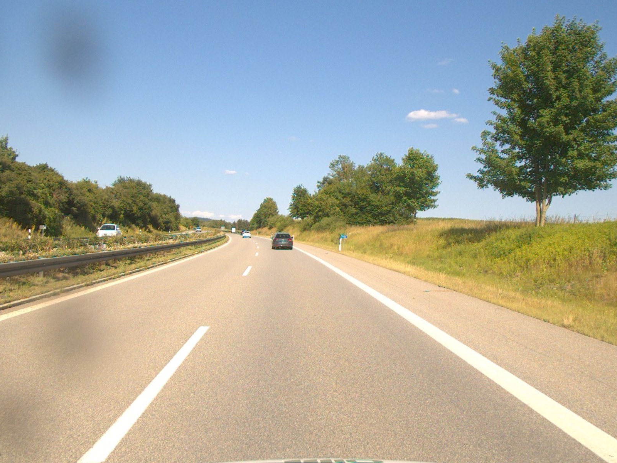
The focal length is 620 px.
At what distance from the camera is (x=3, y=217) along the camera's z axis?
184 ft

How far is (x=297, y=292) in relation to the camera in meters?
16.4

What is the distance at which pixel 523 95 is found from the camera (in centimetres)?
3111

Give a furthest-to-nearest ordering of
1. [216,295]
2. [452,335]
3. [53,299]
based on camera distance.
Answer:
[216,295]
[53,299]
[452,335]

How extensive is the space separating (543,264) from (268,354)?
17.3m

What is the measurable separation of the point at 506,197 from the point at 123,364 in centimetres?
3003

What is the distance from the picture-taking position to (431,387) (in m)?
6.35

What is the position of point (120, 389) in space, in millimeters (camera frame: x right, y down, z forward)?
(-1891, 1515, 6260)

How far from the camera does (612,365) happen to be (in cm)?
747

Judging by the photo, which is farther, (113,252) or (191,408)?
(113,252)

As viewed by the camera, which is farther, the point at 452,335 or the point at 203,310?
the point at 203,310

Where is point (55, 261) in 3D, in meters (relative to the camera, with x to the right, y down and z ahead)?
(-6.54, 0.75, 16.03)

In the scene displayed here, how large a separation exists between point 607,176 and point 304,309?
23829 mm

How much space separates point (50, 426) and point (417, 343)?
531 cm

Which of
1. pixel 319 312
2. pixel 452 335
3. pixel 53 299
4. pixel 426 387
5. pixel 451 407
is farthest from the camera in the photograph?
pixel 53 299

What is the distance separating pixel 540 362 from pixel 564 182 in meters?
25.7

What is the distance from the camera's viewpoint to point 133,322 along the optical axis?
35.3 feet

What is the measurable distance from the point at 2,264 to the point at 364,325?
824 centimetres

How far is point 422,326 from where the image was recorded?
10.5m

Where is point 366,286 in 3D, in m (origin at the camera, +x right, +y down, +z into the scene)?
(1.67, 1.54, 18.19)

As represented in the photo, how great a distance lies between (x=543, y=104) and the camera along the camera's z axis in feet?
96.3

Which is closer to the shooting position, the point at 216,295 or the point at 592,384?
the point at 592,384

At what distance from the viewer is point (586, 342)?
897 centimetres
